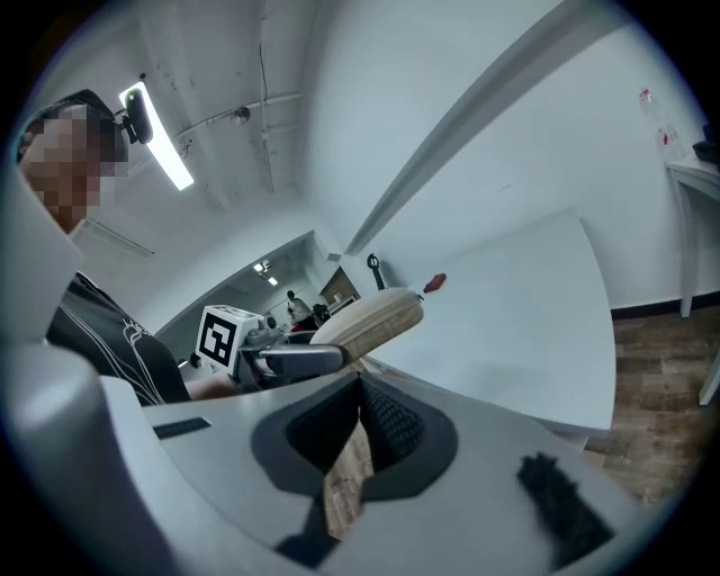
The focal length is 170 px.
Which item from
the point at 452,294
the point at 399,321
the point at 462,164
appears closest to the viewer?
the point at 399,321

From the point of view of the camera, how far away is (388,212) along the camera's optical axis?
1574 millimetres

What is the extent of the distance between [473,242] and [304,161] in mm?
2244

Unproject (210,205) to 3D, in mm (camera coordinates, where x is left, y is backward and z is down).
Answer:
(2439, -2067, -1313)

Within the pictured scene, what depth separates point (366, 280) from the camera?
8.833 feet

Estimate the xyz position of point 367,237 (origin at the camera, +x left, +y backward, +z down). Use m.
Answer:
(-0.075, -2.113, -0.614)

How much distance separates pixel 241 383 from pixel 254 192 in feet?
10.541

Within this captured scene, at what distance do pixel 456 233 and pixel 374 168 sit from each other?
2.713 feet

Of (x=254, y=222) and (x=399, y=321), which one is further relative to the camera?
(x=254, y=222)

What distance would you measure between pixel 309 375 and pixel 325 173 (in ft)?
7.057

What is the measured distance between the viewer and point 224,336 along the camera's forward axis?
0.157 m

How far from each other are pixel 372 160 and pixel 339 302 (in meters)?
3.307

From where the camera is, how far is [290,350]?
0.555ft

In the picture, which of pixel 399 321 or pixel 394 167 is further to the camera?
pixel 394 167

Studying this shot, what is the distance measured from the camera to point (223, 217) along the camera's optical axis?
214.4 centimetres

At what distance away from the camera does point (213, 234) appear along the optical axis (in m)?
2.064

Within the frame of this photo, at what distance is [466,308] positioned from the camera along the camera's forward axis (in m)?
0.460

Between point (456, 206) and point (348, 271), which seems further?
point (348, 271)

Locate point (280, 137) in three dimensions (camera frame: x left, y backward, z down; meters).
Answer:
(1.007, -1.603, -1.855)

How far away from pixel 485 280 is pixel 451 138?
919mm

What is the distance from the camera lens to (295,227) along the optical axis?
2.494 meters

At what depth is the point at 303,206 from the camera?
259.0 centimetres

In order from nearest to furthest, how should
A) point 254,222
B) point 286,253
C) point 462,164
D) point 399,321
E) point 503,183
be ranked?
point 399,321 → point 503,183 → point 462,164 → point 254,222 → point 286,253
